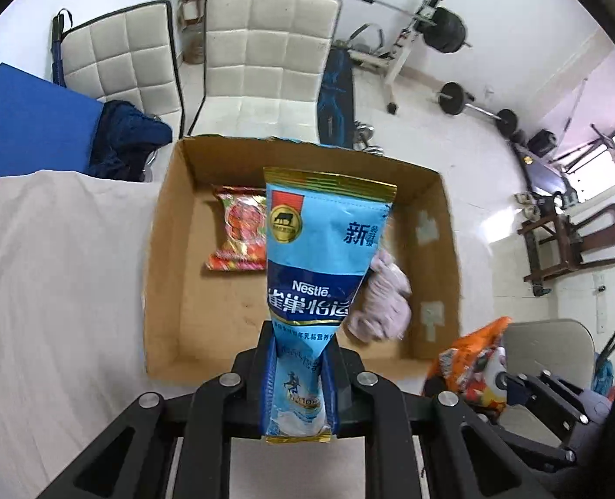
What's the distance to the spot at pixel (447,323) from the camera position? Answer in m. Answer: 0.280 metres
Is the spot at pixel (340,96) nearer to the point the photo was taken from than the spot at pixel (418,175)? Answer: No
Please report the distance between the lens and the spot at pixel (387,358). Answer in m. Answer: 0.336 metres
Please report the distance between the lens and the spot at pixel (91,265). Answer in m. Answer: 0.274 metres
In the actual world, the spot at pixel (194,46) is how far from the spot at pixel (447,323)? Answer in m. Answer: 1.878 metres
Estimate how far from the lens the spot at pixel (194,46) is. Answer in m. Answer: 1.217 metres
